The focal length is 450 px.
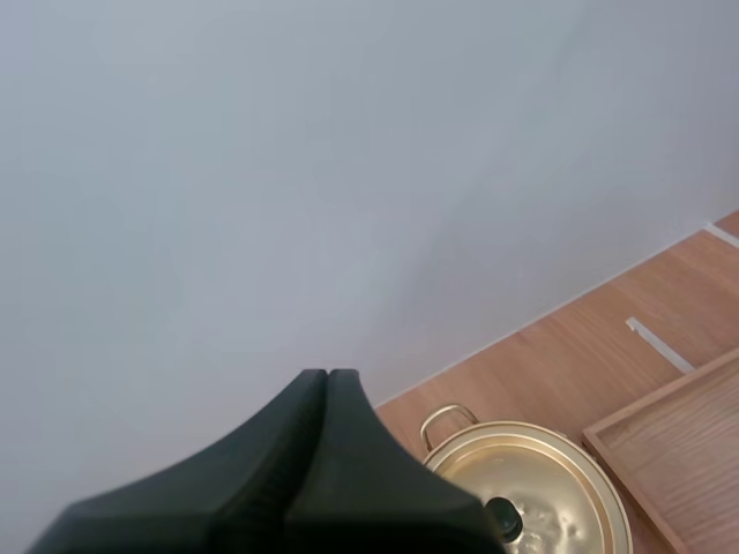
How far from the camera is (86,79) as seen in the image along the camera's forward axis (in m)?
0.256

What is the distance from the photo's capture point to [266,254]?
1.210ft

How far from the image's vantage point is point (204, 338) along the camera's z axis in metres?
0.397

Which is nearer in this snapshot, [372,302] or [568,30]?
[568,30]

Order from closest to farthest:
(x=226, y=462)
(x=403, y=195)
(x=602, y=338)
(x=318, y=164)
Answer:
(x=226, y=462) < (x=318, y=164) < (x=403, y=195) < (x=602, y=338)

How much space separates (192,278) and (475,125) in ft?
0.849

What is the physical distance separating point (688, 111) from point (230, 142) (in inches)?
16.86

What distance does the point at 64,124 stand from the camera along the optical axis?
264 millimetres

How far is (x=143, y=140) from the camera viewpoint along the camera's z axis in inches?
11.23

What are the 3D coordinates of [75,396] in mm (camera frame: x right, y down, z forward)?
(-261, 104, 385)

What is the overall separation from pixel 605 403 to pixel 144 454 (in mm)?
474

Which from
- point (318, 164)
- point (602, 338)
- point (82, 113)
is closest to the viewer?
point (82, 113)

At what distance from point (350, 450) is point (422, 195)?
33.1cm

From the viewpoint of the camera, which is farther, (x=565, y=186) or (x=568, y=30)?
(x=565, y=186)

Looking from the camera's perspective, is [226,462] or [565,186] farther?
[565,186]

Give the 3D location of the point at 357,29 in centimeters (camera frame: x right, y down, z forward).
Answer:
(-1.3, -16.1, 29.2)

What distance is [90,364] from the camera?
0.370 metres

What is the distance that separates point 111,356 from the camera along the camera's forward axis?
37.3 cm

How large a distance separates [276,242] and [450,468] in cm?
24.7

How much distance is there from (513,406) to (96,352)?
40.4cm

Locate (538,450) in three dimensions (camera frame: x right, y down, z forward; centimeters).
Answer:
(13.6, 14.9, 37.9)

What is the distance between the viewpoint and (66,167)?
0.278 metres

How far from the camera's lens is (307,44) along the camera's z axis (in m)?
0.287
